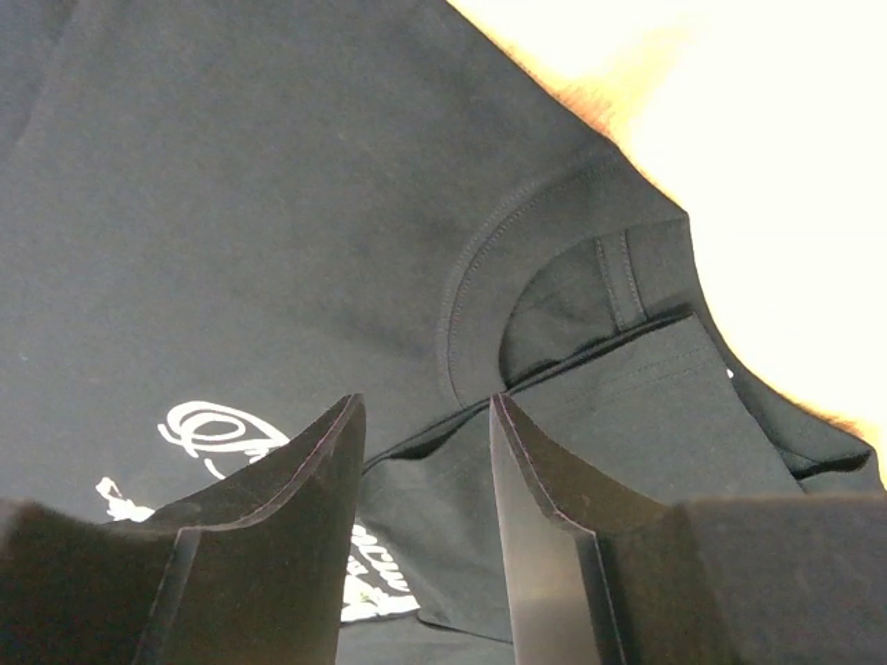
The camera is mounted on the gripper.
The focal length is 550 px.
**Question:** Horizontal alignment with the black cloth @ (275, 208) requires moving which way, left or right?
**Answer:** Left, that's it.

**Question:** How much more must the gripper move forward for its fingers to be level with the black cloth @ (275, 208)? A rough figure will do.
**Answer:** Estimated 0.10 m.

